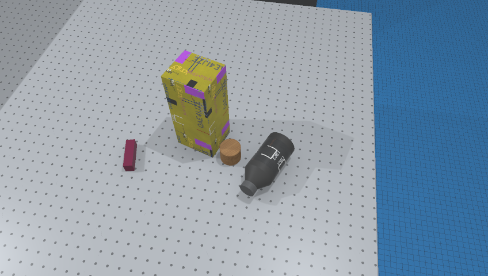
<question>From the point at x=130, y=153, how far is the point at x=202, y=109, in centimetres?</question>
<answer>20.3</answer>
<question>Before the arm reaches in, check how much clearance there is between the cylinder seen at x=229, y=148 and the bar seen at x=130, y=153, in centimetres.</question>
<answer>17.3</answer>
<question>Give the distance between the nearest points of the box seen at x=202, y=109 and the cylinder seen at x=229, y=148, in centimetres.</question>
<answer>1.1</answer>
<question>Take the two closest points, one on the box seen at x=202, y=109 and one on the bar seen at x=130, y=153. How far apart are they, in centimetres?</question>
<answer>8.6</answer>
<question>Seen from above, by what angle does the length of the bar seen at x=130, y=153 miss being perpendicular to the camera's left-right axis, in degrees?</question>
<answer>5</answer>
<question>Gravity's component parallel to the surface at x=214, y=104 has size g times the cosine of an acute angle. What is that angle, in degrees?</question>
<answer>0</answer>
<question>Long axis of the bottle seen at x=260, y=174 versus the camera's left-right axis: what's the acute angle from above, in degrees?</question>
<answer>57</answer>
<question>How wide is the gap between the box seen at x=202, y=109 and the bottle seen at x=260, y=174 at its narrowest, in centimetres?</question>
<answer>7.8</answer>
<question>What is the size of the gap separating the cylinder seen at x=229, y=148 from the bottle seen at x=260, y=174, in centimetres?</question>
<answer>2.7</answer>
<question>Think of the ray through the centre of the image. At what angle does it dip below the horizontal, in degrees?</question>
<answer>54</answer>
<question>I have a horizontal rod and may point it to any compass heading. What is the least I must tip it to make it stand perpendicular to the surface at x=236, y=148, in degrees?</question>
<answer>89</answer>
